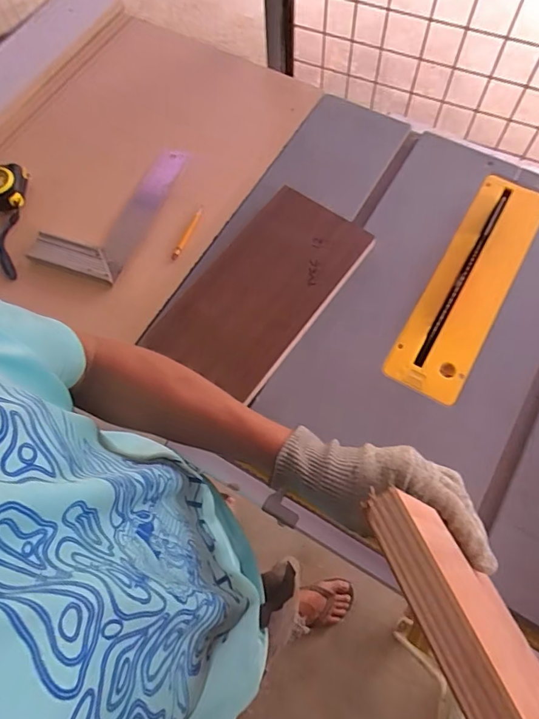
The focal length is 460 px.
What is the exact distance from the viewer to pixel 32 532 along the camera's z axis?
0.23 meters

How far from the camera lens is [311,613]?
1.18m

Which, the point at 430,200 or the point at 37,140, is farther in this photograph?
the point at 37,140

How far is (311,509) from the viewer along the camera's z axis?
530 millimetres

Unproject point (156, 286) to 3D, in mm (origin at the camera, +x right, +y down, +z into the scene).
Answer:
(-156, -101, 642)

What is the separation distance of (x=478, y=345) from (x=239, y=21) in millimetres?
2383

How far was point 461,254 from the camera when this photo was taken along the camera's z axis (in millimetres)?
629

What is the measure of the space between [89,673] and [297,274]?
477 millimetres

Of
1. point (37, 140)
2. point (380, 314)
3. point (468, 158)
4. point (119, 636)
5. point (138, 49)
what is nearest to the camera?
point (119, 636)

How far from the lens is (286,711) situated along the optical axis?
3.773 ft

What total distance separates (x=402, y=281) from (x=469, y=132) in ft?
1.25

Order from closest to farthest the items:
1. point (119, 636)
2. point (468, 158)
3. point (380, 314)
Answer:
point (119, 636), point (380, 314), point (468, 158)

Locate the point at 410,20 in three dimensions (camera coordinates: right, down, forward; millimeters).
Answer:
(212, -509, 698)

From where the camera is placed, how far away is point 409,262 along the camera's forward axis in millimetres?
633

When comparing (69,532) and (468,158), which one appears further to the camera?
(468,158)

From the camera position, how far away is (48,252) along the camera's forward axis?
2.092ft

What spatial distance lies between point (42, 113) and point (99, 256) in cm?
51.6

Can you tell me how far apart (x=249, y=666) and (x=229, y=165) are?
2.495 feet

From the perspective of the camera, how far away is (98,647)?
0.754 feet

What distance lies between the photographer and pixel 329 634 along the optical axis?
48.60 inches

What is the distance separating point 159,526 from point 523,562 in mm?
387

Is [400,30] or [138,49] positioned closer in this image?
[400,30]

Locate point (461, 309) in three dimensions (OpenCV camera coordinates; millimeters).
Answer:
(248, -65, 603)
